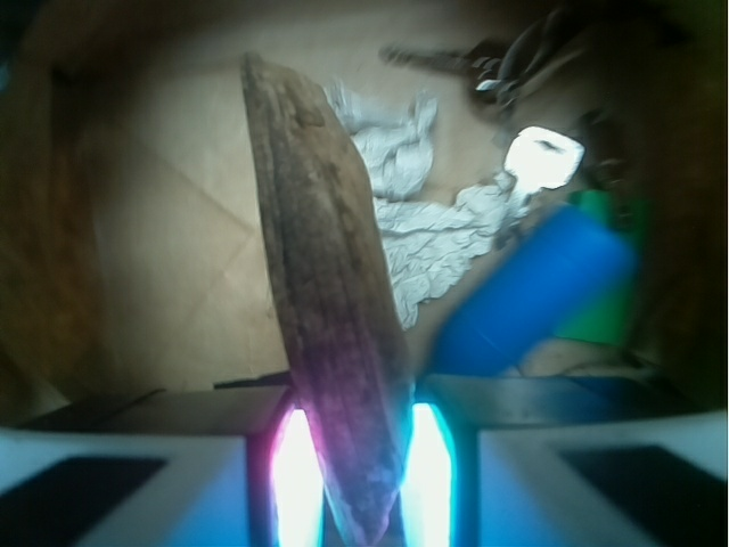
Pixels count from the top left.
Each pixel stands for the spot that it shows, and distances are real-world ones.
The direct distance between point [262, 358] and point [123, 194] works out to 3.9 inches.
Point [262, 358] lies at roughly 6.9 inches from the camera.
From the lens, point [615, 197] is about 5.7 inches away.
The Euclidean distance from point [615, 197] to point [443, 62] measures 3.5 inches.
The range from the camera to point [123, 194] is 6.7 inches.
